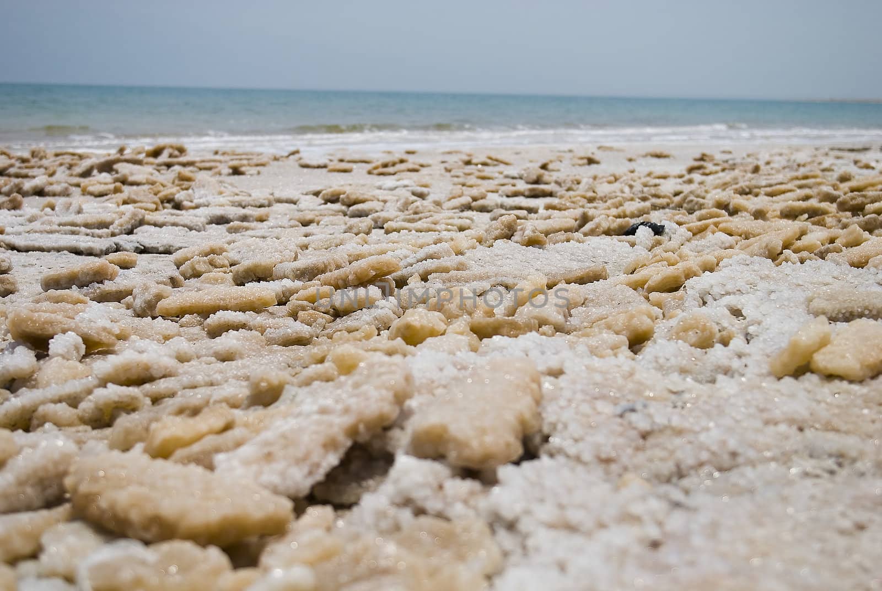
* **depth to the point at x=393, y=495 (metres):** 0.396
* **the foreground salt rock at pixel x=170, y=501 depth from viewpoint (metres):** 0.362
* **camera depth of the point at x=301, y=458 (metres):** 0.406
